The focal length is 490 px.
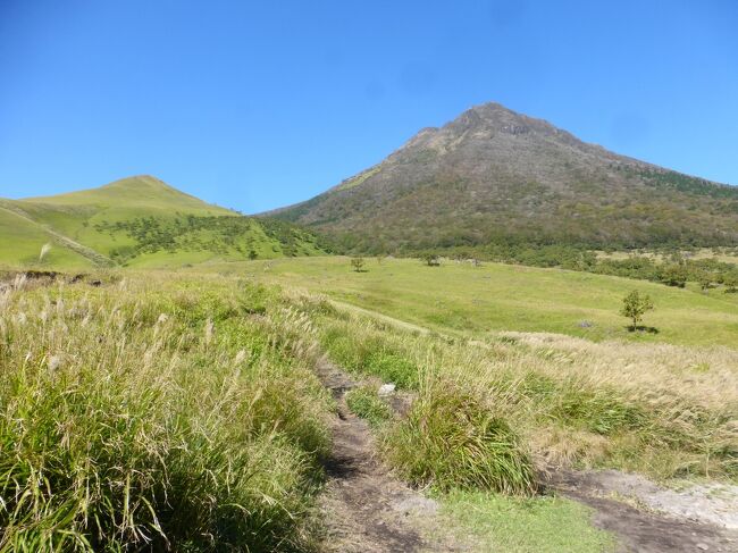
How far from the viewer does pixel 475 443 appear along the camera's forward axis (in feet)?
19.4

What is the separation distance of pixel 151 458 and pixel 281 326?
6.94 metres

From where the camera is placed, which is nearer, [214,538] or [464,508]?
[214,538]

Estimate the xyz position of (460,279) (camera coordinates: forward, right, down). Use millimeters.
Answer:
(69062, 12959, 483)

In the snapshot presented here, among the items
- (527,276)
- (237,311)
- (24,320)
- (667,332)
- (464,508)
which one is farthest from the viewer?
(527,276)

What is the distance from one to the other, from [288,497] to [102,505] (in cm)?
190

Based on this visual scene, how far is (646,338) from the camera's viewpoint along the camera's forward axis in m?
41.1

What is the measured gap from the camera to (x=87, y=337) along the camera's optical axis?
4.81m

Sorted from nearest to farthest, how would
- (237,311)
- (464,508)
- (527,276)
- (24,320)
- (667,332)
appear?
(24,320)
(464,508)
(237,311)
(667,332)
(527,276)

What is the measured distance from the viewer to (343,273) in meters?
73.2

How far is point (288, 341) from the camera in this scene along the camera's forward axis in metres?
9.69

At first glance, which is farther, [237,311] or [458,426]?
[237,311]

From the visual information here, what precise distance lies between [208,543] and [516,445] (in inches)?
147

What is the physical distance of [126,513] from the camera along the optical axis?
9.18ft

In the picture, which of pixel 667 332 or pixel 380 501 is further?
pixel 667 332

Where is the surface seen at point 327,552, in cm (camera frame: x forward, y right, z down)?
(427, -36, 242)

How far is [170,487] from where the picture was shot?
332 cm

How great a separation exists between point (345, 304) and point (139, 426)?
26.9 metres

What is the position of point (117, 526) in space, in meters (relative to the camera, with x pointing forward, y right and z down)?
(2.85, -1.47, 1.46)

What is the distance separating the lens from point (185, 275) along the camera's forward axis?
77.1 feet

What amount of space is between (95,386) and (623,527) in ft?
17.9

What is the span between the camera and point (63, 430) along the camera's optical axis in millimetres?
2941

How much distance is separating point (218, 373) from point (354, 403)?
3768 mm
